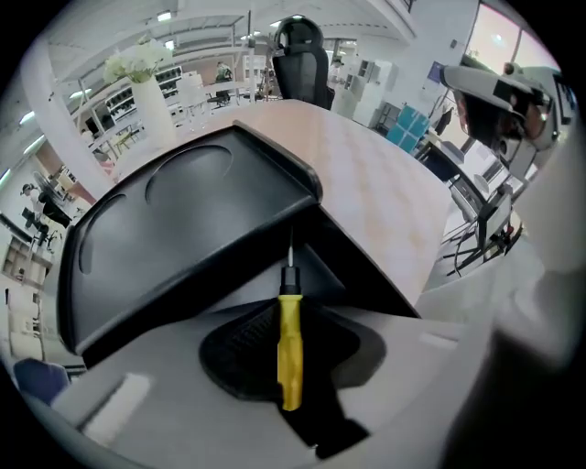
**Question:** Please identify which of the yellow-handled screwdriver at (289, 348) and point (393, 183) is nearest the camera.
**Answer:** The yellow-handled screwdriver at (289, 348).

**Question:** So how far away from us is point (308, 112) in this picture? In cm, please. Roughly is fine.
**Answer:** I'd estimate 37 centimeters.

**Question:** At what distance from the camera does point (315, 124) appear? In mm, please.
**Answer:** That's 310 millimeters.

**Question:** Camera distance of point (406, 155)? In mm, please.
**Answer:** About 293 millimeters.

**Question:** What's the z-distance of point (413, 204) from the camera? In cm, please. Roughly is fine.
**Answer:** That's 19 centimeters.

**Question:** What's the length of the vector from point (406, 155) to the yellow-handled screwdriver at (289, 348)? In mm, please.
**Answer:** Around 493 millimeters, point to point.

